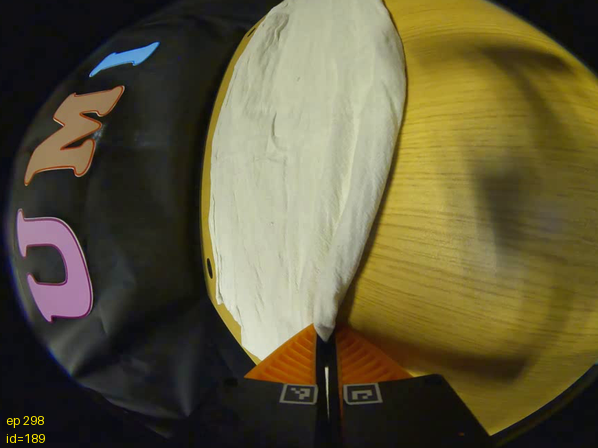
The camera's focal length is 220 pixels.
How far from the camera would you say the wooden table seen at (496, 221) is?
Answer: Approx. 56mm
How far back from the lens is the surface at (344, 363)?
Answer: Approx. 83mm
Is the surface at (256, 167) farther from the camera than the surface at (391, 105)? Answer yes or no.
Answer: Yes
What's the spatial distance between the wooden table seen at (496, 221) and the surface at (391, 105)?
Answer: Approx. 76mm
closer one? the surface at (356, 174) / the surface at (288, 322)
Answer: The surface at (356, 174)
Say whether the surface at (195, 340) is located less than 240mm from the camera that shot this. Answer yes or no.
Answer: No
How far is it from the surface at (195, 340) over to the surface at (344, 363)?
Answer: Approx. 669mm
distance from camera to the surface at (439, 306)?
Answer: Approx. 77mm
